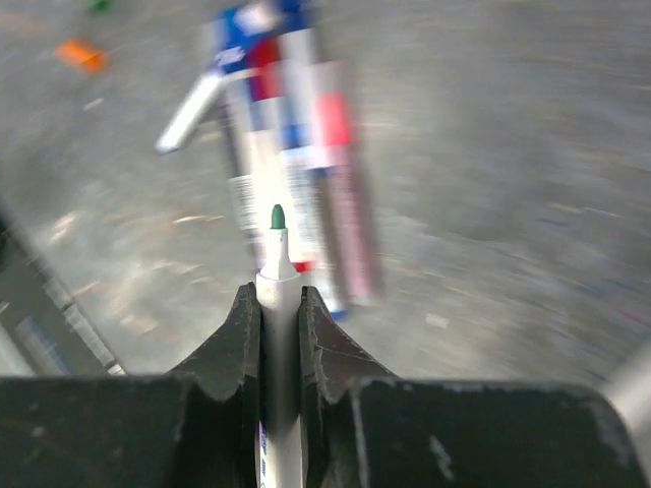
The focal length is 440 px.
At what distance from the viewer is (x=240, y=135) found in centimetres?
23.8

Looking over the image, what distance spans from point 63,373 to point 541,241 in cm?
39.8

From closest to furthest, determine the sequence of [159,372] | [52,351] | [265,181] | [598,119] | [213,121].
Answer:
1. [598,119]
2. [265,181]
3. [213,121]
4. [159,372]
5. [52,351]

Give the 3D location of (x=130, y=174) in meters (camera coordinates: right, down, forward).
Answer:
(-0.135, -0.048, 0.293)

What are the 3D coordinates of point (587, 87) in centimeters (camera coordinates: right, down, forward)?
(9.8, -5.9, 17.4)

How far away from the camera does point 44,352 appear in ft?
1.28

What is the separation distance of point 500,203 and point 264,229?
0.393 feet

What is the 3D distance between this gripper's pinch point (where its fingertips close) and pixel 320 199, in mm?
88

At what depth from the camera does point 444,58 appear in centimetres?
19.3

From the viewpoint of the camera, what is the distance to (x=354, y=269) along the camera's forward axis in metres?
0.23

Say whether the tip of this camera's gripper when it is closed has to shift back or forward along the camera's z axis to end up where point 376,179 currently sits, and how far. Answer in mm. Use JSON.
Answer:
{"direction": "forward", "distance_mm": 68}

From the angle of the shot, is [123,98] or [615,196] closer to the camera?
[615,196]

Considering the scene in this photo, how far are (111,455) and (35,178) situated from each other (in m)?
0.40

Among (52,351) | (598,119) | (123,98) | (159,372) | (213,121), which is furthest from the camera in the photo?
(52,351)

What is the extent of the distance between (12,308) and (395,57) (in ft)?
1.36

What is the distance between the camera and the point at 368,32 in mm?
205

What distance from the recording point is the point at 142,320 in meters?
0.32

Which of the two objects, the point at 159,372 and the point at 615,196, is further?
the point at 159,372

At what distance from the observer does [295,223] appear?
0.754 ft

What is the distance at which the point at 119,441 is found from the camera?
0.03 metres

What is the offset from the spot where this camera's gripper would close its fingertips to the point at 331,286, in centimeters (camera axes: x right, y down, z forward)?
(1.7, 0.6, 9.1)

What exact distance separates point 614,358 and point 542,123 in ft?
0.33

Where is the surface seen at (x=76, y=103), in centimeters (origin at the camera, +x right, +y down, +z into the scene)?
(-18.1, -10.2, 30.4)

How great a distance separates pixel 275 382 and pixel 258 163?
0.469 feet

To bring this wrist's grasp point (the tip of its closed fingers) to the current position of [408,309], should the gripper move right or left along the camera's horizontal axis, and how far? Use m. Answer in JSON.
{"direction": "right", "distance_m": 0.055}

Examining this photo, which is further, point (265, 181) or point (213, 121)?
point (213, 121)

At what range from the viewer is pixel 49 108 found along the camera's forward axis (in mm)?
319
